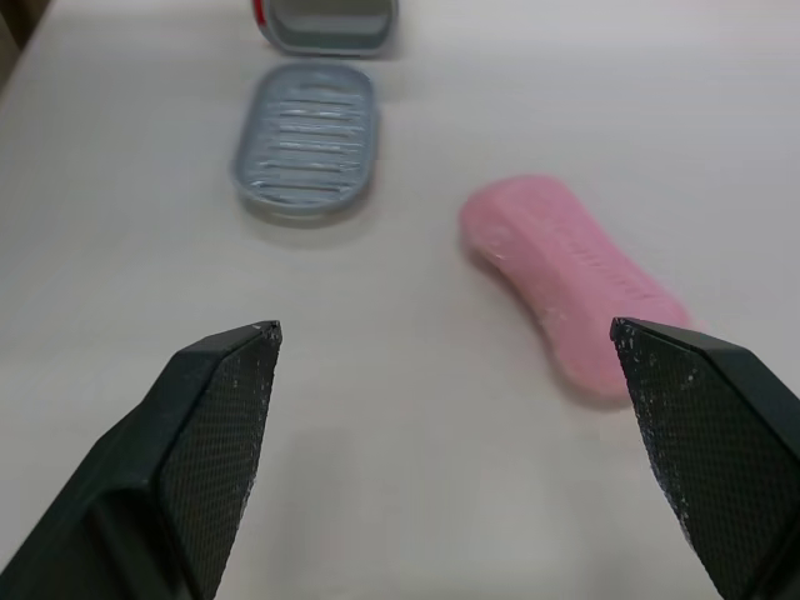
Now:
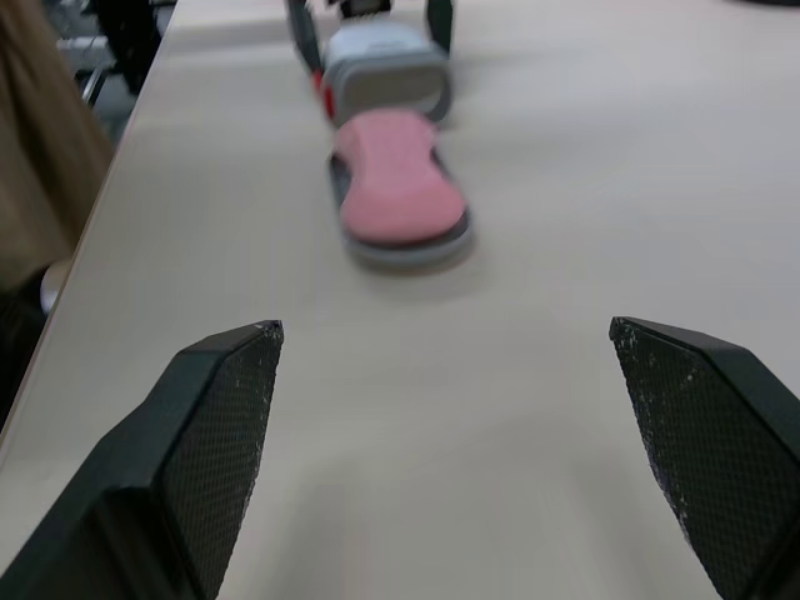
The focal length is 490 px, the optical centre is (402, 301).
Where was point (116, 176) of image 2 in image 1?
[43, 61]
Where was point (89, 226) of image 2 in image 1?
[3, 117]
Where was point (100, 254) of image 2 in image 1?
[8, 152]
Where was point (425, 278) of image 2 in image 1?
[318, 229]
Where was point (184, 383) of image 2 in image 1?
on the gripper
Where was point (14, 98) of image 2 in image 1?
out of view
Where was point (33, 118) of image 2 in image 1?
out of view
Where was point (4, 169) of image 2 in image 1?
out of view
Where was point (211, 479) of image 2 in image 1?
on the gripper
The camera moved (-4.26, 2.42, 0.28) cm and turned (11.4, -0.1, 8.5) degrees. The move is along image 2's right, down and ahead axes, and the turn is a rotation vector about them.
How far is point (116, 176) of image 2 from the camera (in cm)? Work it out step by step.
Match in image 1: (43, 61)
Lens distortion: small
Without the rotation = (43, 61) rotated by (-11.4, 0.1, -8.5) degrees = (44, 223)
Shift in x = 44 − 116 = -72 px
Pixels from centre = 44 − 402 = -358 px
Depth = (focal length × move right − pixels from centre × move ahead) ÷ shift = (490 × (-4.26) − (-358) × 0.28) ÷ (-72) = (-2087.4 − (-100.24)) ÷ (-72) = -1987.16 ÷ (-72) = 27.6 cm
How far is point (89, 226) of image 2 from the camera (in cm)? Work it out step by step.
Match in image 1: (3, 117)
Lens distortion: small
Without the rotation = (3, 117) rotated by (-11.4, 0.1, -8.5) degrees = (6, 279)
Shift in x = 6 − 89 = -83 px
Pixels from centre = 6 − 402 = -396 px
Depth = (focal length × move right − pixels from centre × move ahead) ÷ shift = (490 × (-4.26) − (-396) × 0.28) ÷ (-83) = (-2087.4 − (-110.88)) ÷ (-83) = -1976.52 ÷ (-83) = 23.8 cm
